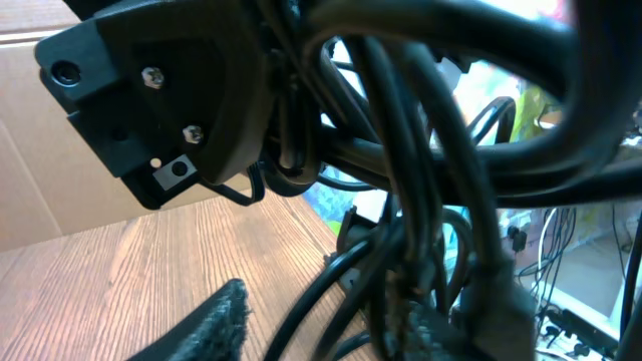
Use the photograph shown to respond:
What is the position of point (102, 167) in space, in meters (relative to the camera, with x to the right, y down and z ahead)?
(-0.503, -0.030, 0.742)

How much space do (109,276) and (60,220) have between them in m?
0.264

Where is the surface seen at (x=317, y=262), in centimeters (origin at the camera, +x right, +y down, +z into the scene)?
(-0.8, 14.7, 59.1)

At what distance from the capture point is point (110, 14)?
9.5cm

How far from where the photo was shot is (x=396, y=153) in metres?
0.070

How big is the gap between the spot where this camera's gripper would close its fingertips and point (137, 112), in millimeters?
92

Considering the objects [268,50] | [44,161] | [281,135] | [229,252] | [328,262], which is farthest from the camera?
[44,161]

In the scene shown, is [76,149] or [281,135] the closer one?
[281,135]

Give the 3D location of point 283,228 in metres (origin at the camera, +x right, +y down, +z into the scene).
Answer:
(-0.083, 0.102, 0.704)

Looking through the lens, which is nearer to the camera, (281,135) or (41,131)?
(281,135)

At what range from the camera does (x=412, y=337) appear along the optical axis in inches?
2.85

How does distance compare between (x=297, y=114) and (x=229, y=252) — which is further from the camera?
(x=229, y=252)

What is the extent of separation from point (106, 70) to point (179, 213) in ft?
2.523

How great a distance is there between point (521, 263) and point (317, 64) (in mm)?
1724

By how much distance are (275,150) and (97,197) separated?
0.834 meters

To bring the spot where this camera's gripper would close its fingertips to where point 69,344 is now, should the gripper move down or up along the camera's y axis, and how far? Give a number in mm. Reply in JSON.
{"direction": "down", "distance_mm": 206}

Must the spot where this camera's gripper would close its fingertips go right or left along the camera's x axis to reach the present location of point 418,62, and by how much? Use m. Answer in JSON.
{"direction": "right", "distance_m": 0.019}

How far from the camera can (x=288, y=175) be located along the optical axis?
97 mm

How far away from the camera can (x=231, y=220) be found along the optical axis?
0.757m

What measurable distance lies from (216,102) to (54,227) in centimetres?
88.4

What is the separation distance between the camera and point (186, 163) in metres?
0.135

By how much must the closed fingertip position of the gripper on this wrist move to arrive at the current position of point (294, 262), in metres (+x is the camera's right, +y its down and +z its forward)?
(-0.050, 0.115, 0.502)

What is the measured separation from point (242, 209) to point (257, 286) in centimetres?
28.4

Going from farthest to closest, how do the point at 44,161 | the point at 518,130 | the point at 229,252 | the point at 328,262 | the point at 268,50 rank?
the point at 518,130, the point at 44,161, the point at 229,252, the point at 328,262, the point at 268,50

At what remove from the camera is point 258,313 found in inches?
19.39

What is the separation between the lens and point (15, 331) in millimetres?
505

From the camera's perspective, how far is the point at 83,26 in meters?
0.103
